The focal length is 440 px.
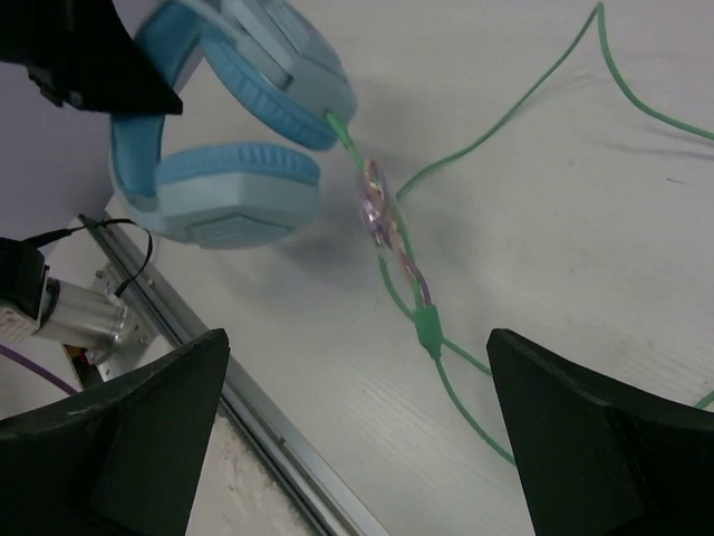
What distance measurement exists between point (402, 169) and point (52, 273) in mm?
616

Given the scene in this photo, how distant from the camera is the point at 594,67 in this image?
12.11 inches

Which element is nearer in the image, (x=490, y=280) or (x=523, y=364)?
(x=523, y=364)

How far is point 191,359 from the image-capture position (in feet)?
0.39

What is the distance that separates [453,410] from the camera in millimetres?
274

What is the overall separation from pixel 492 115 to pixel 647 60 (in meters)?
0.10

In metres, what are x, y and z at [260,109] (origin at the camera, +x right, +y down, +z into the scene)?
(-0.058, -0.092, 0.249)

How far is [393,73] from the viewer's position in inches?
16.79

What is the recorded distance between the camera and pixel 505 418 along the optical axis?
0.13 meters

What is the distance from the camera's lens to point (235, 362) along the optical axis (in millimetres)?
397

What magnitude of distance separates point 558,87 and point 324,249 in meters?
0.22

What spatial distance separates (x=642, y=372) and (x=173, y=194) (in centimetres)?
27.3

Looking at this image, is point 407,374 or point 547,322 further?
point 407,374

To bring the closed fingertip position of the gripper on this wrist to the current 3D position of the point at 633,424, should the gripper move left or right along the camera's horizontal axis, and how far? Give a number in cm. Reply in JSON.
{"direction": "right", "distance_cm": 4.7}

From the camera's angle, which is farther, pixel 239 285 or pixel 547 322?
pixel 239 285

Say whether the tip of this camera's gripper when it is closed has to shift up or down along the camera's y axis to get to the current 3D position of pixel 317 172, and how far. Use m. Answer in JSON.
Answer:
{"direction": "up", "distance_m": 0.085}

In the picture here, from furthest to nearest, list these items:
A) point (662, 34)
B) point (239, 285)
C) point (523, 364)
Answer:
point (239, 285)
point (662, 34)
point (523, 364)

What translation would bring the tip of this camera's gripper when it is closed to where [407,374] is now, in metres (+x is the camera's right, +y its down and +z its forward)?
(0.033, 0.047, 0.151)

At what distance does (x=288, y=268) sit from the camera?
40.4cm

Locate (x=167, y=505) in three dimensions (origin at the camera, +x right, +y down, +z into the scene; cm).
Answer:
(-4.6, 5.5, 10.3)

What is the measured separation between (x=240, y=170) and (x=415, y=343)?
16.2cm

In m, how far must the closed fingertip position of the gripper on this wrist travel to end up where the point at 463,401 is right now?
0.15

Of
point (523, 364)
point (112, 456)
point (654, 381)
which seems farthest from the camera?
point (654, 381)

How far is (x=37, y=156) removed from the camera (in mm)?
651

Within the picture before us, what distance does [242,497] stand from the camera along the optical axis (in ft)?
1.09

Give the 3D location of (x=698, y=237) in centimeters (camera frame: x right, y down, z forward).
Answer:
(18.2, -1.8, 23.5)

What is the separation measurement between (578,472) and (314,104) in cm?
22.8
